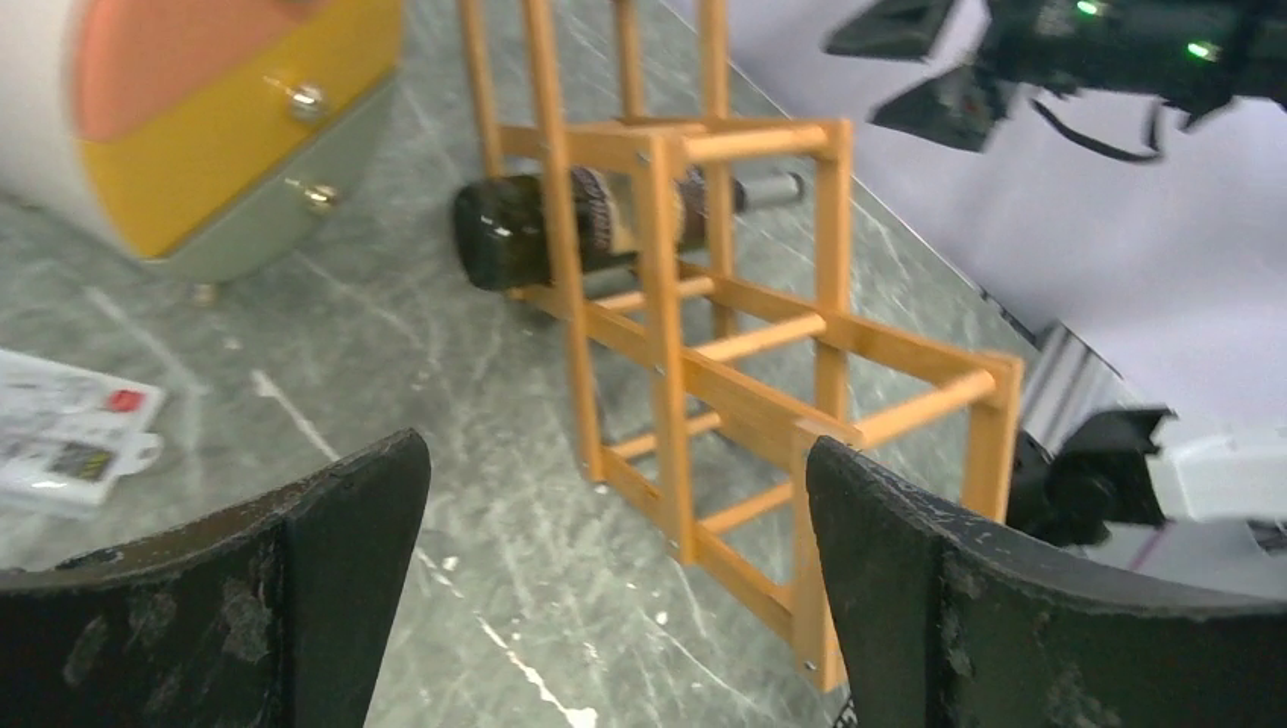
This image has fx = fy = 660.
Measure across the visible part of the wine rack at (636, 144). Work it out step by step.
Real span: about 20.7 cm
Edge pixels: (571, 397), (851, 197)
Span in the image = sqrt((851 - 571)^2 + (397 - 197)^2) = 344 px
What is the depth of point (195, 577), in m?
0.07
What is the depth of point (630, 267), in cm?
46.1
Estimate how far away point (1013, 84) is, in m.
0.41
